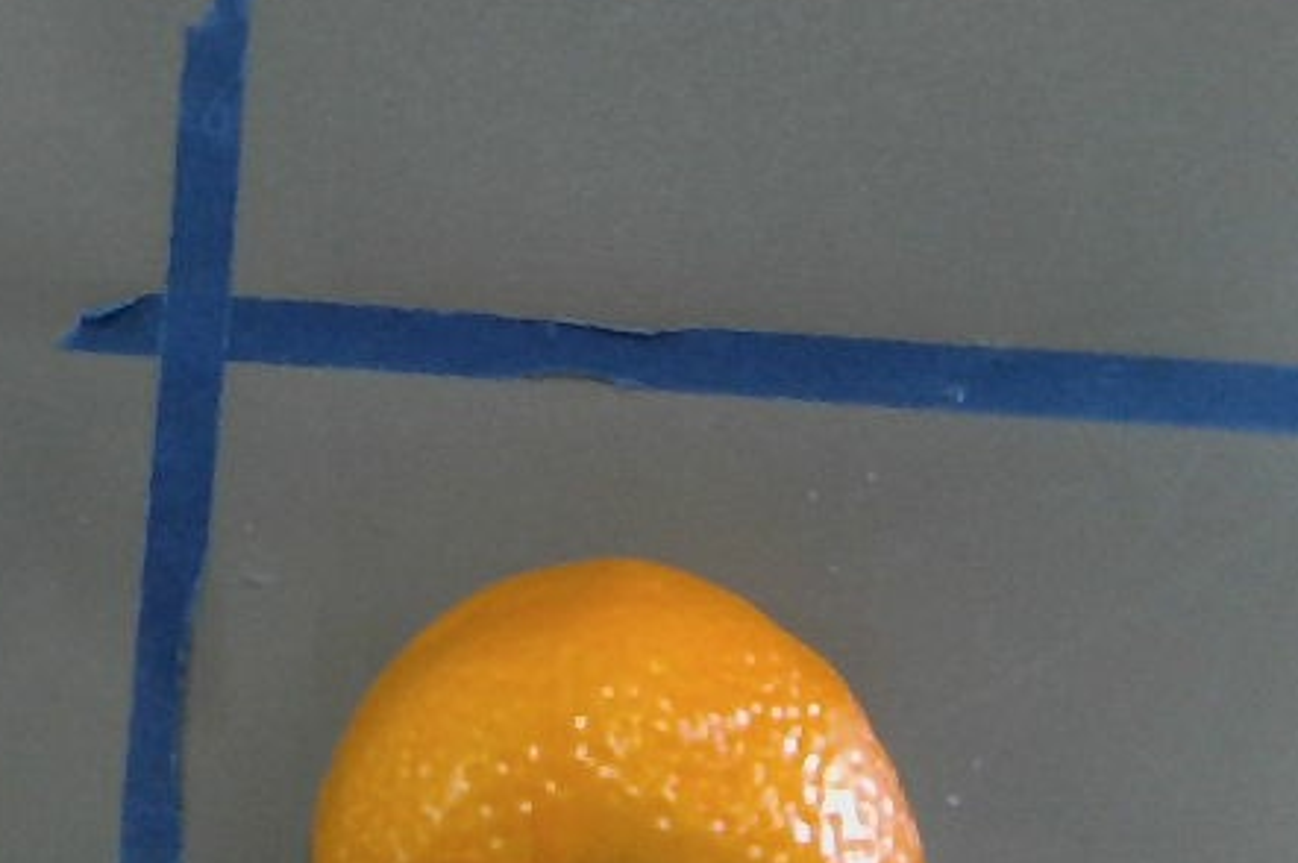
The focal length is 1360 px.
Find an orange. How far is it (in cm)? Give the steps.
Location: (606, 782)
Endpoints: (330, 774), (894, 774)
Span in the image = 894 - 330 = 564 px
Physical span ≈ 6.8 cm
Distance = focal length · physical span / span in the image = 1360 · 6.8 / 564 = 16.4 cm
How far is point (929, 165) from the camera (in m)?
0.200
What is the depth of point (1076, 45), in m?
0.200
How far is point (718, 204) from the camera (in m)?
0.201
